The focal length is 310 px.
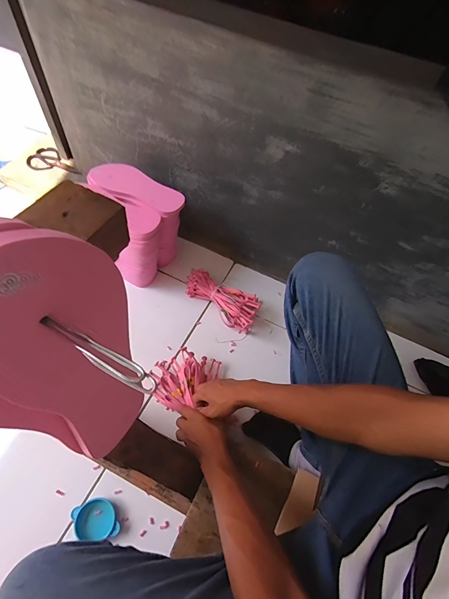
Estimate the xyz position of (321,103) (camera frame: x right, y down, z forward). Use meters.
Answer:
(0.161, -0.326, 0.519)

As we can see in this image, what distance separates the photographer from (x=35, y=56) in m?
0.731

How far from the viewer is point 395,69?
459 mm

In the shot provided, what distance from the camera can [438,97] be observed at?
43.6cm

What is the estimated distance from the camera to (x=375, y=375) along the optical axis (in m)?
0.449

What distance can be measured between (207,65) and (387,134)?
0.337m

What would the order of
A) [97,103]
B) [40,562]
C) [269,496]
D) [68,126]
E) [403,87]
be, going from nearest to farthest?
[40,562] → [403,87] → [269,496] → [97,103] → [68,126]

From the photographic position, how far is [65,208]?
221mm

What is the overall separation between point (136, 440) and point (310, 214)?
554 millimetres

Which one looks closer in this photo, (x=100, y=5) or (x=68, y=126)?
(x=100, y=5)

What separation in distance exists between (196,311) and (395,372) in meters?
0.496

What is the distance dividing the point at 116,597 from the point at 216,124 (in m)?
0.729

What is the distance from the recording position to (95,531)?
1.819 ft

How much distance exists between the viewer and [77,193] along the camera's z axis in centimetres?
22.9

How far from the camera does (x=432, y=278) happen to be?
2.134ft

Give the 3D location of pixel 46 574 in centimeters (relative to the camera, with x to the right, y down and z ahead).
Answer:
(-17.1, 26.4, 30.1)

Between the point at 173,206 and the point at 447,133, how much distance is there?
520 mm

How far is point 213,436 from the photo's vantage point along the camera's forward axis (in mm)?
539

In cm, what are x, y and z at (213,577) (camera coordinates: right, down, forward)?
(-1.2, 31.2, 35.0)

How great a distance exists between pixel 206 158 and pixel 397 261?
0.475 m

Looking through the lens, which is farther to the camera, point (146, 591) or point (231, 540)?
point (231, 540)

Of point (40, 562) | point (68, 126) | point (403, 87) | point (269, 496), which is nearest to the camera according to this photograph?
point (40, 562)

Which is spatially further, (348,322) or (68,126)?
(68,126)
